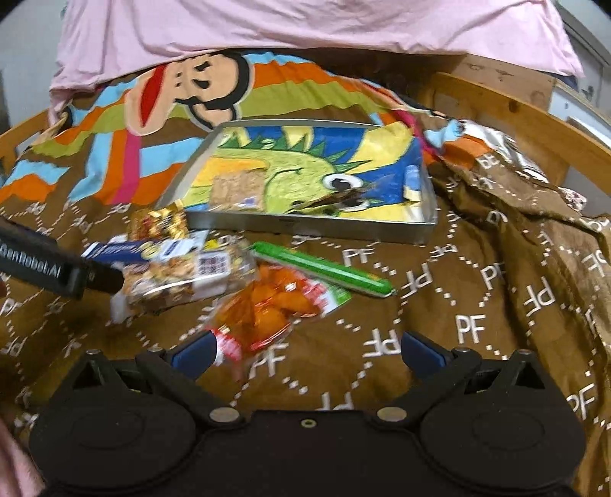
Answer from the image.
the orange pack @ (267, 306) depth value - 23 cm
pixel (189, 205) depth - 38 cm
lens-to-tin tray @ (306, 225) distance - 32 cm
pixel (246, 114) range from camera - 50 cm
